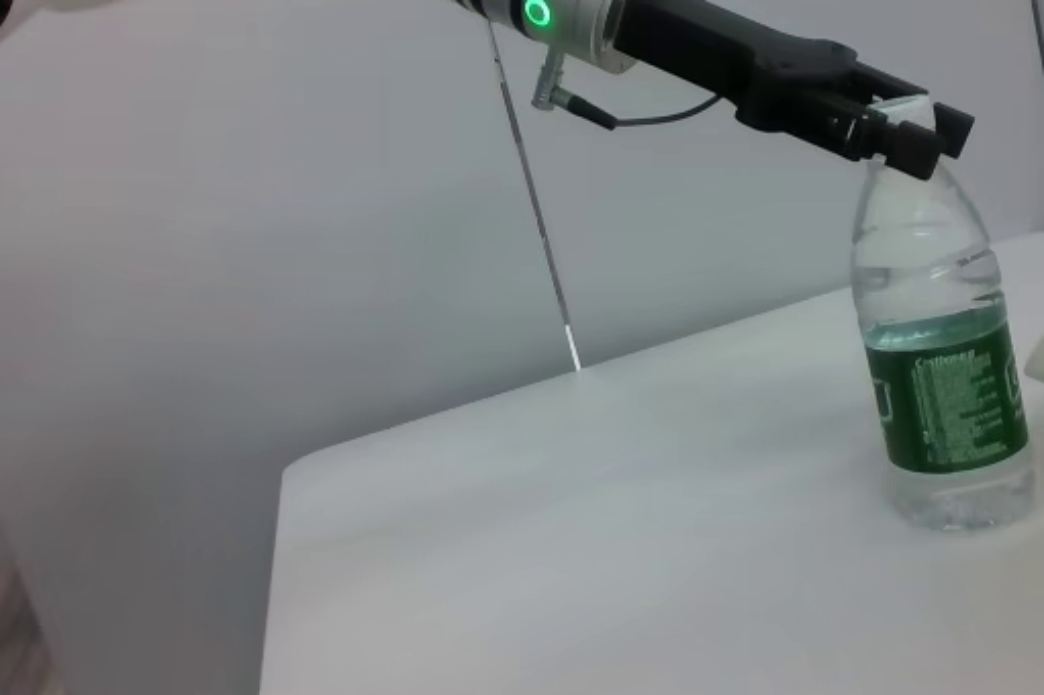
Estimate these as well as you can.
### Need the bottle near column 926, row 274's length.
147 mm

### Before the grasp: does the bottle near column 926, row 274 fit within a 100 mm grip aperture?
yep

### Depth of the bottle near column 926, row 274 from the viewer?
490 mm

